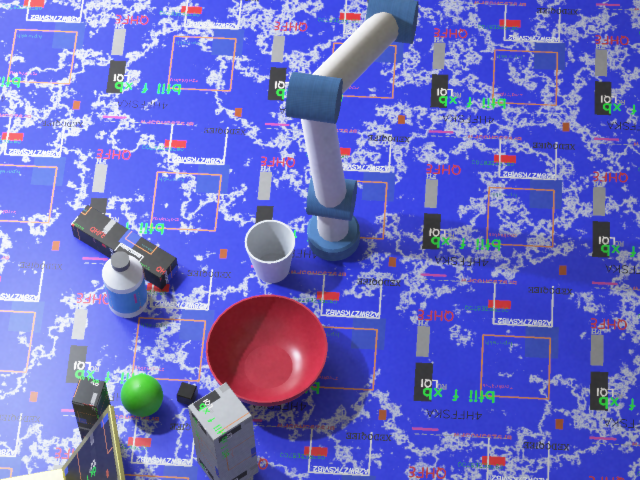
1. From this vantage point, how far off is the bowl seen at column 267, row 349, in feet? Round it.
~12 ft
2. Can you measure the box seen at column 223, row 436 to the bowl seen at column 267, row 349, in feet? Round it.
~1 ft
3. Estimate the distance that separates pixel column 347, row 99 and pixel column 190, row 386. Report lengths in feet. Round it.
~2 ft
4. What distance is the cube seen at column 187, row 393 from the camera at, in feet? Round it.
~12 ft
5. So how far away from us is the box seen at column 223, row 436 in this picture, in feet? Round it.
~11 ft
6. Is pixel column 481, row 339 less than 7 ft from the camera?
no
